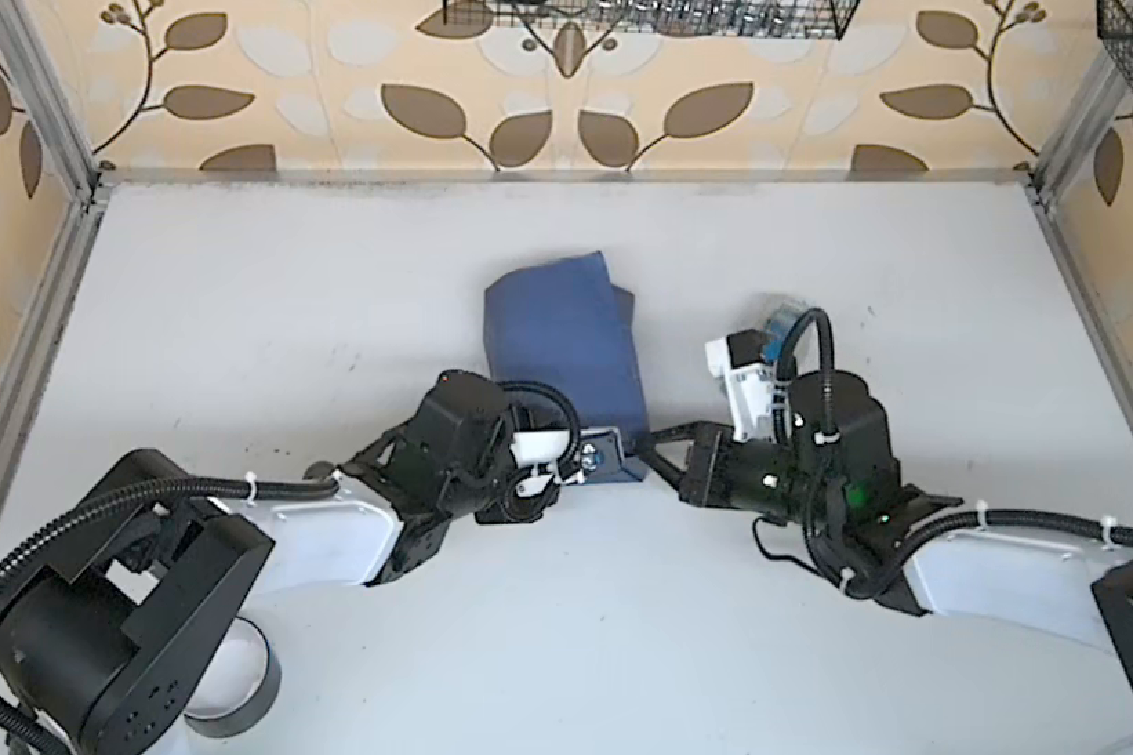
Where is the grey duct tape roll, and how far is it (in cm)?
(243, 689), 81.0 cm
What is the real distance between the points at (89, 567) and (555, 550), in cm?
51.1
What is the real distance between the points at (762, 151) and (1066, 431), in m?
0.45
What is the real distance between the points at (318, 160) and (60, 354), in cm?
37.0
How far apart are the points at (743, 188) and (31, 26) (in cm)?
82.5
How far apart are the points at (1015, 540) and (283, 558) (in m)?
0.42
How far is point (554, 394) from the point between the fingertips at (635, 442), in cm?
12.1
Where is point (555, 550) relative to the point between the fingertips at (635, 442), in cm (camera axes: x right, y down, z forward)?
-6.8, 10.5, 4.0
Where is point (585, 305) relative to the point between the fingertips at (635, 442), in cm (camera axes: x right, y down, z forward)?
-3.3, -11.6, 13.1
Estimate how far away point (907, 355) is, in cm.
105.6
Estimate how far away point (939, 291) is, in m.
1.12
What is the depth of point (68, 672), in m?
0.47
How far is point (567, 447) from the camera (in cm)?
79.3
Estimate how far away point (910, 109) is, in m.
1.19
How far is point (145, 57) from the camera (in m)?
1.13
